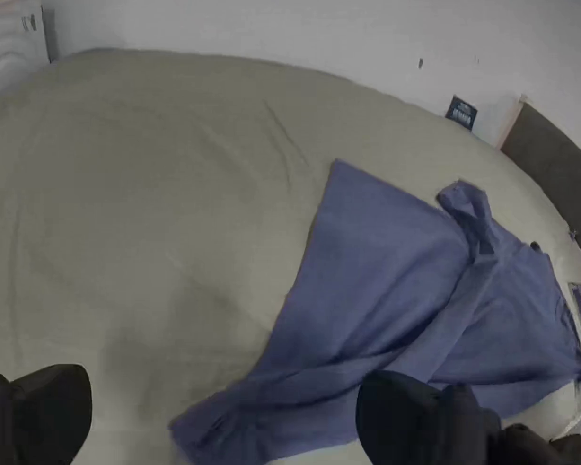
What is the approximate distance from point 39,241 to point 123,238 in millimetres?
93

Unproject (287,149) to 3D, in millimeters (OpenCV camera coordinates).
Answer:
(-1, -121, 384)

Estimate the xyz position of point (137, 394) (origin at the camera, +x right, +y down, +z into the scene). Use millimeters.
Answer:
(-100, 113, 141)

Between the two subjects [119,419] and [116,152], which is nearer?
[119,419]

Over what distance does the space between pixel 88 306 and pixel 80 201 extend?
0.428 ft

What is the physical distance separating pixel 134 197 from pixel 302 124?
0.326m

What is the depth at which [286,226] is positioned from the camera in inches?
10.93

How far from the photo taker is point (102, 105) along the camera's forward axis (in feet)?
1.242

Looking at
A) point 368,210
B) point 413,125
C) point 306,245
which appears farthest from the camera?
point 413,125

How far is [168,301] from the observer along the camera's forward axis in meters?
0.191

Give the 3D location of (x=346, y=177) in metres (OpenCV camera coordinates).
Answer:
(0.078, -0.076, 0.366)

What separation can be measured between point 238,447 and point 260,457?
1.7 centimetres

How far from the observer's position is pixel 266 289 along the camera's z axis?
0.735 feet

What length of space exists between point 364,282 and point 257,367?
0.129 metres

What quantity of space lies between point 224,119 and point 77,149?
235mm

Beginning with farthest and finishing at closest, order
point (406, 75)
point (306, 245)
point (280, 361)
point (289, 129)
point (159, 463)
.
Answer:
point (406, 75) → point (289, 129) → point (306, 245) → point (280, 361) → point (159, 463)

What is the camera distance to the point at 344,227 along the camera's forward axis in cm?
29.6

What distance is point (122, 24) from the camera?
28.42 inches

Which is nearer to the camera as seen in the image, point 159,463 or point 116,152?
point 159,463

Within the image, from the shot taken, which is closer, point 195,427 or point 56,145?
point 195,427

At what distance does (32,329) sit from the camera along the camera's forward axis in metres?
0.132

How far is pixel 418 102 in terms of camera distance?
1.042 metres

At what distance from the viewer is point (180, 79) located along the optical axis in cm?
53.4
